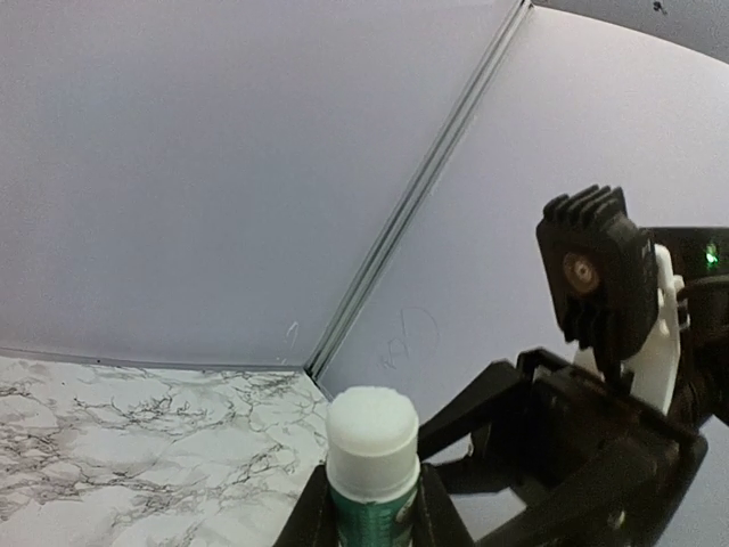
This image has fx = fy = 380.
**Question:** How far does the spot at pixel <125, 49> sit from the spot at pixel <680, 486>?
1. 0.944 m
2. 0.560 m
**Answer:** 2. 0.560 m

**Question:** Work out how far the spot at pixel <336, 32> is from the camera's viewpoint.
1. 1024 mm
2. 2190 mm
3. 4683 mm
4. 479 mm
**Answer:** 4. 479 mm

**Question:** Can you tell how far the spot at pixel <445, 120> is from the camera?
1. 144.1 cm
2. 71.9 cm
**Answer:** 2. 71.9 cm

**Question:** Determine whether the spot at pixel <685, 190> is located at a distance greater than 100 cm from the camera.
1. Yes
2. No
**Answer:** 2. No

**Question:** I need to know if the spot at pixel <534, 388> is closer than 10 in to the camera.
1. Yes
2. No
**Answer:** 1. Yes

